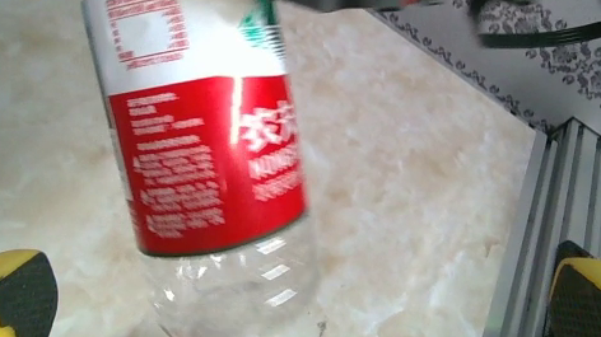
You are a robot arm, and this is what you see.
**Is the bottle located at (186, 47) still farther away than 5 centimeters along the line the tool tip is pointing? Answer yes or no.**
yes

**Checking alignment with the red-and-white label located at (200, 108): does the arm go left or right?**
left

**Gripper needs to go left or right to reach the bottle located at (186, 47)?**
left

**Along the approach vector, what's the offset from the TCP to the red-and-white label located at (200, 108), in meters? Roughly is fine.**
0.07 meters

